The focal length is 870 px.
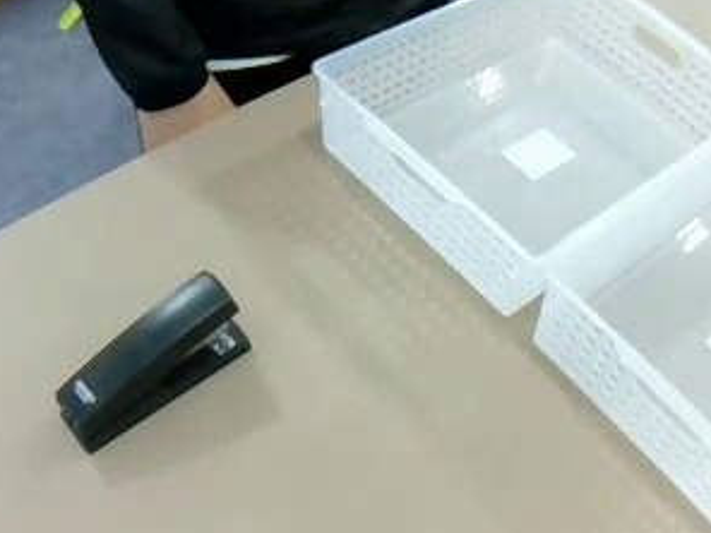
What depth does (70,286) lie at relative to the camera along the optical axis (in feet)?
1.791

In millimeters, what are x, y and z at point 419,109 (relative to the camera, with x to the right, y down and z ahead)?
(50, -124, 677)

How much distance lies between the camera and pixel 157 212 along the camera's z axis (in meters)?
0.590

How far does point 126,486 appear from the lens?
46.6cm

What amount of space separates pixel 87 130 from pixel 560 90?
142.8 cm

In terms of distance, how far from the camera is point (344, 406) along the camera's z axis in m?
0.513

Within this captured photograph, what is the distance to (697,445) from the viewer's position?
0.459 metres

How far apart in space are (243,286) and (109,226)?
10.6 cm

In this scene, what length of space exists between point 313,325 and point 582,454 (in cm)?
18.5

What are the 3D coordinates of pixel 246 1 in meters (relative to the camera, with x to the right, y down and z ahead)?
(-0.093, -0.235, 0.740)

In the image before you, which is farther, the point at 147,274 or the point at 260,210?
the point at 260,210

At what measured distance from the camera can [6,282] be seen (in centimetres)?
54.4

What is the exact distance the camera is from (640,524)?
0.485m

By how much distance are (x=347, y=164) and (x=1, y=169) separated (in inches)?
56.18

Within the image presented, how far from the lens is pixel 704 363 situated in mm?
559

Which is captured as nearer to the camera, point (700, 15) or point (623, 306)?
point (623, 306)

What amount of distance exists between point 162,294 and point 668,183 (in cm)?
34.3

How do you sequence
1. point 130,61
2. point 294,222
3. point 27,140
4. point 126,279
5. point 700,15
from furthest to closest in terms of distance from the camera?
point 27,140 > point 700,15 > point 130,61 > point 294,222 > point 126,279

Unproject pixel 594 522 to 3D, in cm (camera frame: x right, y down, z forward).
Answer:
(14.2, 14.7, 48.3)

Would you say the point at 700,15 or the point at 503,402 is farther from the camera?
the point at 700,15

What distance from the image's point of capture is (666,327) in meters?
0.573

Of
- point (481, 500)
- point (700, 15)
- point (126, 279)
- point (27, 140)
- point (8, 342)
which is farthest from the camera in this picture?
point (27, 140)

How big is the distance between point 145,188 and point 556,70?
0.364 m
